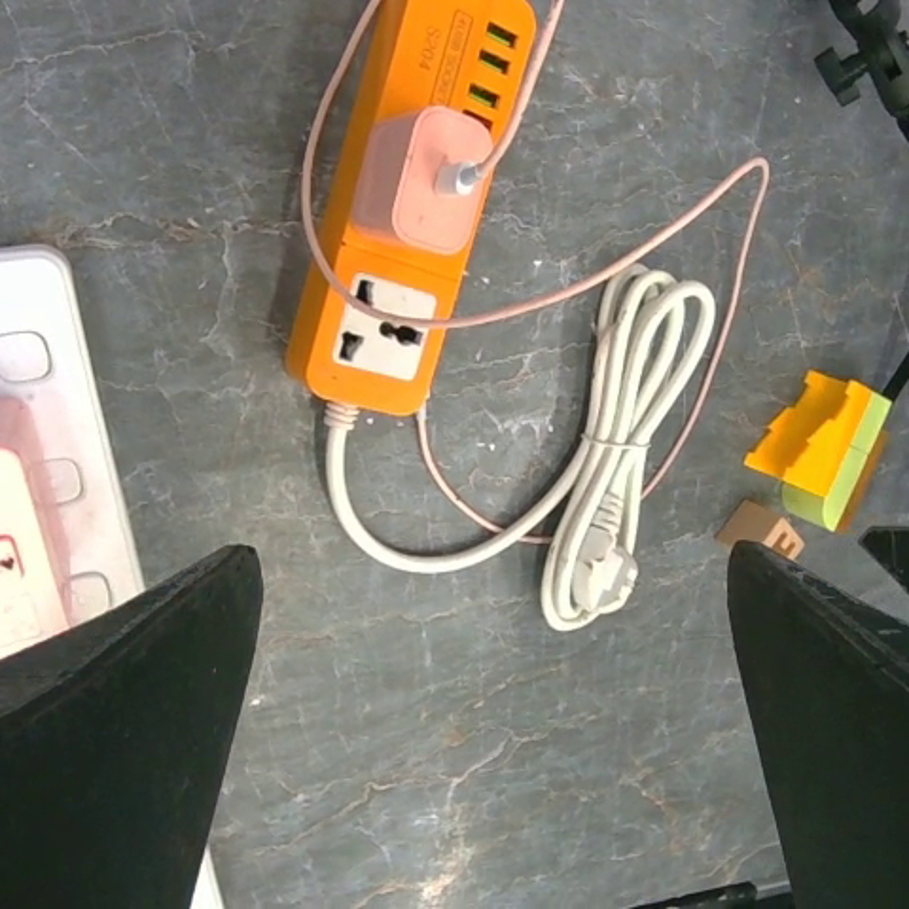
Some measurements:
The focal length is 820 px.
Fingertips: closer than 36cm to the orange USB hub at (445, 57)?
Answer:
yep
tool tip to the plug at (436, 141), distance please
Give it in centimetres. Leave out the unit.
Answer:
15.3
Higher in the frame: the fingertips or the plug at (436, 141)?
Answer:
the plug at (436, 141)
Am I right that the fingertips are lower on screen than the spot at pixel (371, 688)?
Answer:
nope
